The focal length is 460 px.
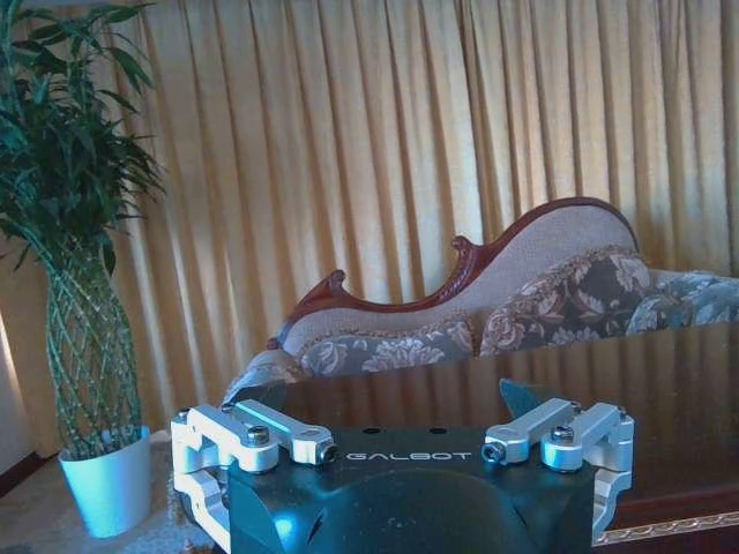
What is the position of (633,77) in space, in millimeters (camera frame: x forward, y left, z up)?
(2545, -1467, 1150)

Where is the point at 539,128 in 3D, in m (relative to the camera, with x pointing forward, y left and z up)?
(2.543, -0.937, 0.861)

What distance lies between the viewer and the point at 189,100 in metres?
2.362

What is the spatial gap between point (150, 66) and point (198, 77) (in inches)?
9.50

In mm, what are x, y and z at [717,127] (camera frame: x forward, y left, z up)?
(2578, -1964, 881)

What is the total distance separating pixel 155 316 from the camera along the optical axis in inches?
96.62

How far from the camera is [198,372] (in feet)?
8.234

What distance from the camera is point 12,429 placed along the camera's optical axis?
2362mm

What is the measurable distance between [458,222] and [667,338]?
1.774m

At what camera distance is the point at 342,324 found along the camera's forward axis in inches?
74.80

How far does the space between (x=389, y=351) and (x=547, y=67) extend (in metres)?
1.873

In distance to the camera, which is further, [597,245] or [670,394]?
[597,245]

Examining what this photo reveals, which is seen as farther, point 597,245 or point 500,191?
point 500,191

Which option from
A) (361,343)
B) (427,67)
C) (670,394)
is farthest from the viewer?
(427,67)

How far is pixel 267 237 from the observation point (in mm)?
2475

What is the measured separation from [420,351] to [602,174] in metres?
1.646

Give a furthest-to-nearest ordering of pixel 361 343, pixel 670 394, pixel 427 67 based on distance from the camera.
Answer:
pixel 427 67
pixel 361 343
pixel 670 394

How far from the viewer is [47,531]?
6.155ft

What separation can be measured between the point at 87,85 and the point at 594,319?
2.214 meters

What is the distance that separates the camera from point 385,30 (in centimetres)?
239.5

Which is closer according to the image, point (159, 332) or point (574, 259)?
point (574, 259)

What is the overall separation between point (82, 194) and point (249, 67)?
3.729ft

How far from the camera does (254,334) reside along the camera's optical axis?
253.8 centimetres
